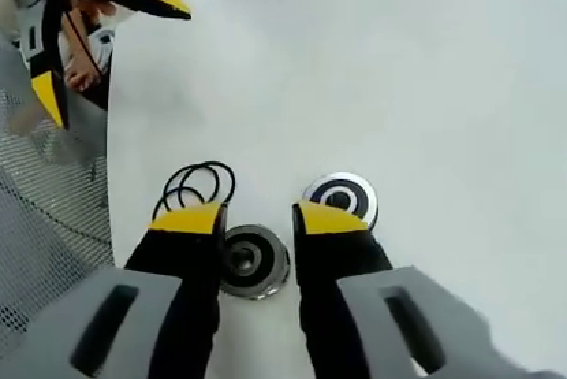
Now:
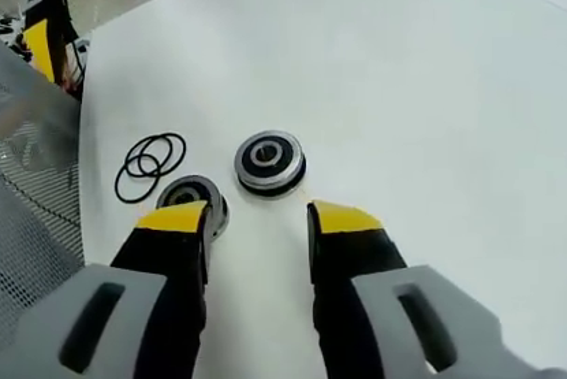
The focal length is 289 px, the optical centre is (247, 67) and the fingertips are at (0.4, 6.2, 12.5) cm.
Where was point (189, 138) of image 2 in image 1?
[236, 169]
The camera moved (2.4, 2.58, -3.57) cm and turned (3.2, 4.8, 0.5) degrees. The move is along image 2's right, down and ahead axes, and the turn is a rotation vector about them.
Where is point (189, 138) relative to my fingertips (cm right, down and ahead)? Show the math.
In image 1: (236, 169)
Lens distortion: small
Without the rotation = (236, 169) rotated by (-3.2, -4.8, -0.5) degrees = (212, 189)
Disparity in y = 189 - 138 = 51 px
Pixels from centre = 189 - 67 = 122 px
Depth = (focal length * move down - pixels from centre * move ahead) / disparity = (289 * 2.58 - 122 * (-3.57)) / 51 = (745.62 - (-435.54)) / 51 = 1181.16 / 51 = 23.2 cm
Right of the camera ~ -4.9 cm
Down from the camera ~ 5.9 cm
From the fingertips = (right, down, depth) - fingertips = (-4.9, 5.9, 23.2) - (0.4, 6.2, 12.5) = (-5.3, -0.3, 10.7) cm
Between the fingers? no
